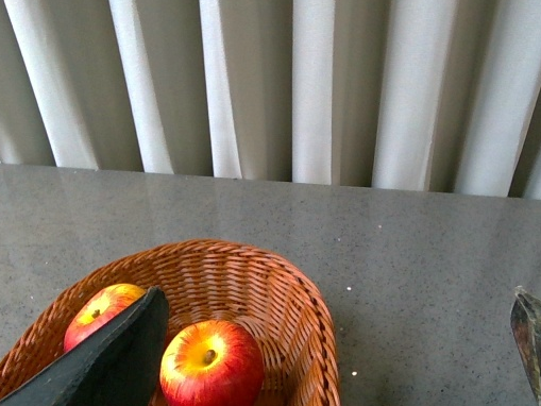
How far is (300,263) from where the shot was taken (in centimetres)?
50.2

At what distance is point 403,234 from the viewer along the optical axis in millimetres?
549

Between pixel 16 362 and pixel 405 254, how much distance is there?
40.6cm

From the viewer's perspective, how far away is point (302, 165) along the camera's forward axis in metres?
0.663

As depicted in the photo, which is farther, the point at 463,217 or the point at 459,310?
the point at 463,217

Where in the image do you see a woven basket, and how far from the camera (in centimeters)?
(315,325), 31.9 centimeters

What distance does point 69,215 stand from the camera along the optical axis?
0.621 m

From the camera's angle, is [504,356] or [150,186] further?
[150,186]

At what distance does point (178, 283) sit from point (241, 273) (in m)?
0.064

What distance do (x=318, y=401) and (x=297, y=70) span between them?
44.1cm

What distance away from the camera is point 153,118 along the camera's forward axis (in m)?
0.669

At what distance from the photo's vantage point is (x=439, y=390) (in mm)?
346

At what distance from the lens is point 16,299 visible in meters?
0.469

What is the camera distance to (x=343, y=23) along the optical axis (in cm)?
54.1

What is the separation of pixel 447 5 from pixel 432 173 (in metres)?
0.243

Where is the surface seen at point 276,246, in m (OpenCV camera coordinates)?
(0.009, 0.054, 0.534)

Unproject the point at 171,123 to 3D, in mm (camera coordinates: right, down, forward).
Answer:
(-156, -125, 685)

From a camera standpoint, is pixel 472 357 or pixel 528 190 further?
pixel 528 190
